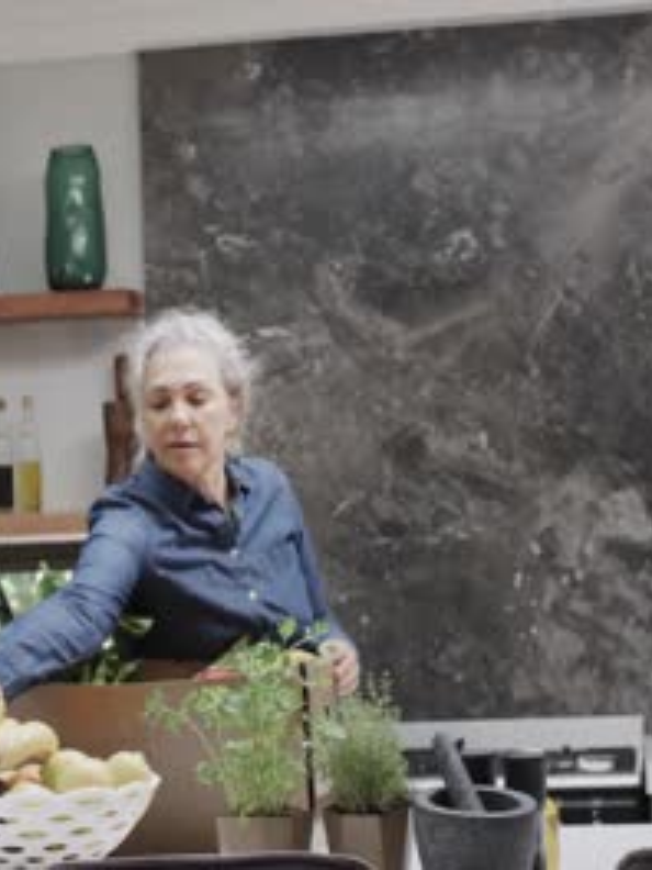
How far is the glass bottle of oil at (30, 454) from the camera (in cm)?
556.2
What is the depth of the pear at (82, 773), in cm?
232.8
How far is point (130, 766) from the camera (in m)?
2.350
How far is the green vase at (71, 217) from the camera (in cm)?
543.8
